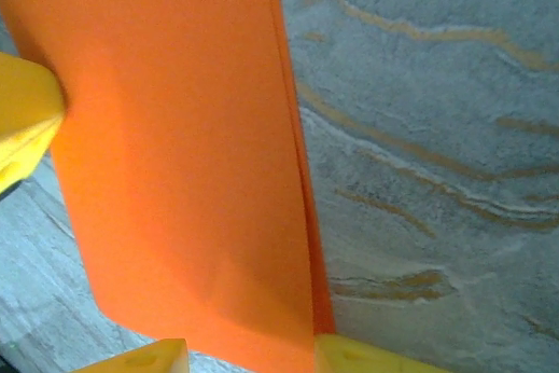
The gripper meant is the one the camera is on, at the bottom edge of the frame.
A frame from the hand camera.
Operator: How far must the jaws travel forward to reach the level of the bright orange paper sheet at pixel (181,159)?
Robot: ~1.0 in
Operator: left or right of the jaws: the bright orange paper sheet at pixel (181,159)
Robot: left
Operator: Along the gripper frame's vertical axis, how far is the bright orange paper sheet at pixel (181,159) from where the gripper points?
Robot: 1.5 in up
